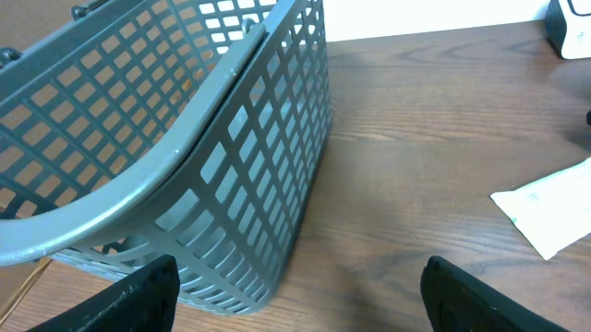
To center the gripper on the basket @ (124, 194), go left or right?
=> left
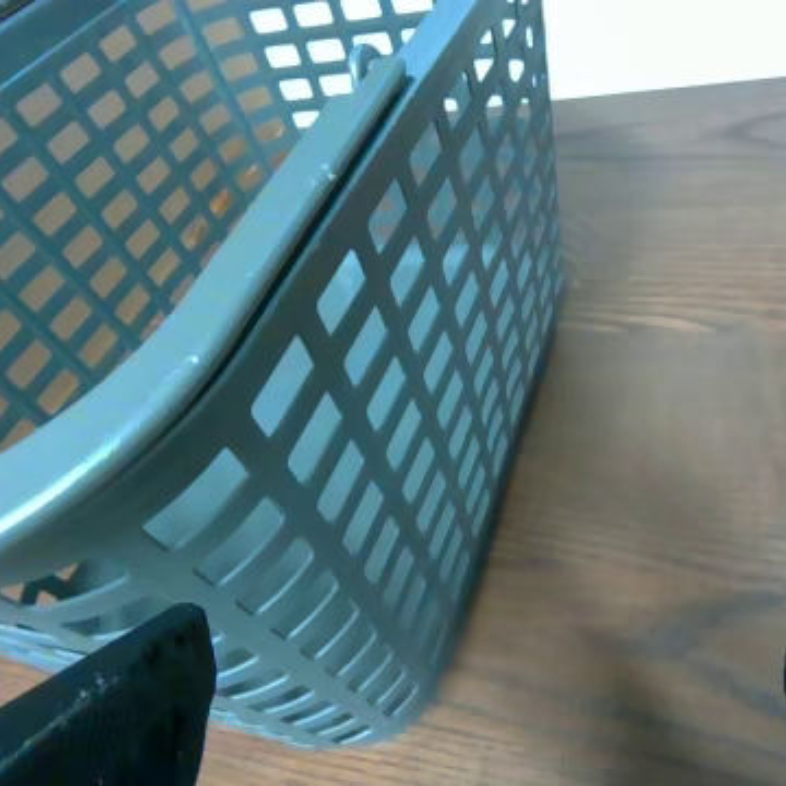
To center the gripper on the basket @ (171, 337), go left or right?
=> left
